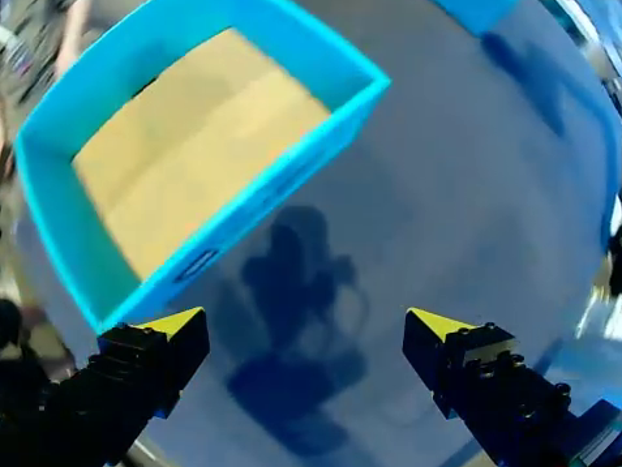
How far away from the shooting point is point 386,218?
0.36 metres

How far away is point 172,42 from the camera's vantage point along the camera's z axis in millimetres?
299

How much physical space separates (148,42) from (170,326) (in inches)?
15.07

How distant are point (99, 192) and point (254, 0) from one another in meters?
0.35

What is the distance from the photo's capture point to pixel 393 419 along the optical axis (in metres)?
0.35

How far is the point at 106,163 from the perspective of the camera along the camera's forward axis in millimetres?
327

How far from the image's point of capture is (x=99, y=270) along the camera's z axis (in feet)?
0.82

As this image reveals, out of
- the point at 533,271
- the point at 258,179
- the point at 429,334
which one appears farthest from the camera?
the point at 533,271

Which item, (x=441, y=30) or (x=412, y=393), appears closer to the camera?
(x=412, y=393)

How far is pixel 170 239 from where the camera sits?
0.33 metres

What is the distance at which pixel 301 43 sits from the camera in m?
0.26

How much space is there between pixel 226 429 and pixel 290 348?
183mm

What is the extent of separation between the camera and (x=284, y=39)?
0.920ft

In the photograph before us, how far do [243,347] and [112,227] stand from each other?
25.2 centimetres

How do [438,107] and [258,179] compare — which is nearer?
[258,179]

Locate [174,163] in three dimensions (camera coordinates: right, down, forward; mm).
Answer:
(-189, -93, 338)

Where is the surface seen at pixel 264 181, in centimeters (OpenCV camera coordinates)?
(-3.7, -4.1, 21.4)

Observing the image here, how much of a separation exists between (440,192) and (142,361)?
0.40 m

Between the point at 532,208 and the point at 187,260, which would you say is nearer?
the point at 187,260

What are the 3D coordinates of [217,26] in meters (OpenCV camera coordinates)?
(-0.152, -0.328, 0.331)

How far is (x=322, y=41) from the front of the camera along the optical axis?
23.3 cm

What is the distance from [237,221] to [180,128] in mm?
199

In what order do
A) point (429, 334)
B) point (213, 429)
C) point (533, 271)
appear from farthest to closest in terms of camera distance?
point (533, 271), point (213, 429), point (429, 334)
